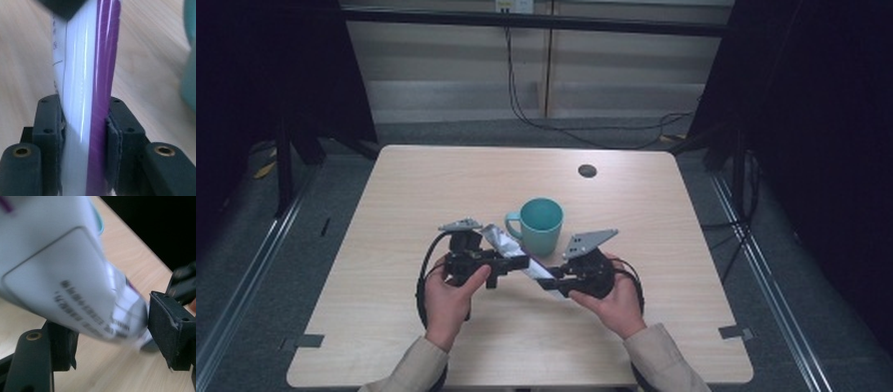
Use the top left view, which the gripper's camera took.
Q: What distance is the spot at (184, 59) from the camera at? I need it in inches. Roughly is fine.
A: That's 9in.
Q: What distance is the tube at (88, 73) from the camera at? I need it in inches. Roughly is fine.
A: That's 3in.
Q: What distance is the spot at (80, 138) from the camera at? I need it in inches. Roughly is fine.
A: That's 3in.
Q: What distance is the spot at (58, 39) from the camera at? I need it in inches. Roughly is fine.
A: That's 3in.
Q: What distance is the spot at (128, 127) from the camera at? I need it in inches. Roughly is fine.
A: That's 3in.
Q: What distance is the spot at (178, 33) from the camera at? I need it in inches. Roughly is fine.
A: That's 9in.
